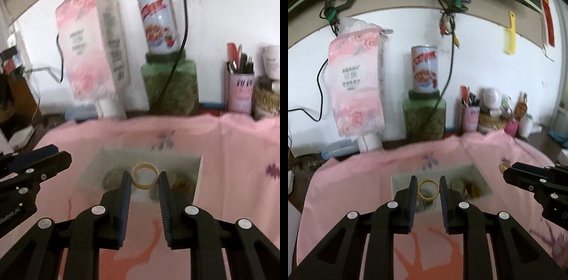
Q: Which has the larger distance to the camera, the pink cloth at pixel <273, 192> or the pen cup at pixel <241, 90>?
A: pen cup
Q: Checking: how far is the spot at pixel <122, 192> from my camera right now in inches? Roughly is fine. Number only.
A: 4
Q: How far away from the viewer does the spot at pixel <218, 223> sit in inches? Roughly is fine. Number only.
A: 3
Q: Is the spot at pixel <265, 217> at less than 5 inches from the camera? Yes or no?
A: No.
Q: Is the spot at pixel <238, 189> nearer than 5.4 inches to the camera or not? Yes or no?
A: No.
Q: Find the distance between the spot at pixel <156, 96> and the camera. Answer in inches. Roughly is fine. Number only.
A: 14
